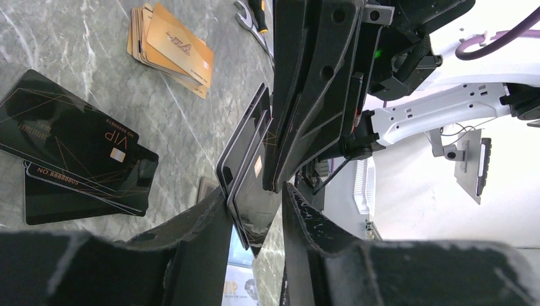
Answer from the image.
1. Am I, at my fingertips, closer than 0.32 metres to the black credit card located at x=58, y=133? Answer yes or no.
Yes.
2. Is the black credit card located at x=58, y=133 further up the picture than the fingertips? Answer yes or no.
Yes.
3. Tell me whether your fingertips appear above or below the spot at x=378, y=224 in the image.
Above.
